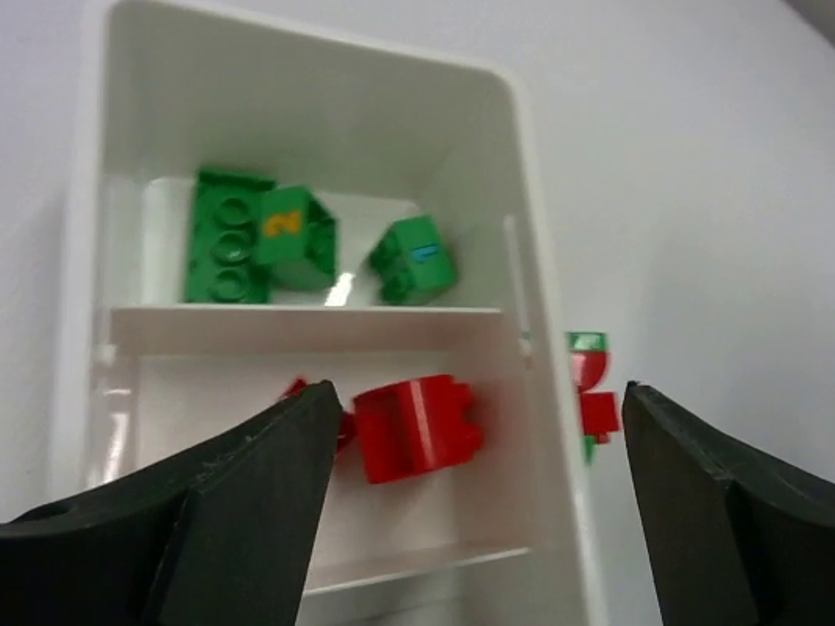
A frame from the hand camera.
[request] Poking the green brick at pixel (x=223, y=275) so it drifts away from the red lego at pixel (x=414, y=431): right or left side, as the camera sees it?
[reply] right
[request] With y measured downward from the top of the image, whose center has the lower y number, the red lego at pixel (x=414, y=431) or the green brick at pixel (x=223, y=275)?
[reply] the green brick
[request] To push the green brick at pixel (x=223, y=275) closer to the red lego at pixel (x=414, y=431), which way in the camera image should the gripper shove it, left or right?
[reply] right
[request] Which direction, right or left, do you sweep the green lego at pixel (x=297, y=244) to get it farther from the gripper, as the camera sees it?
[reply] left
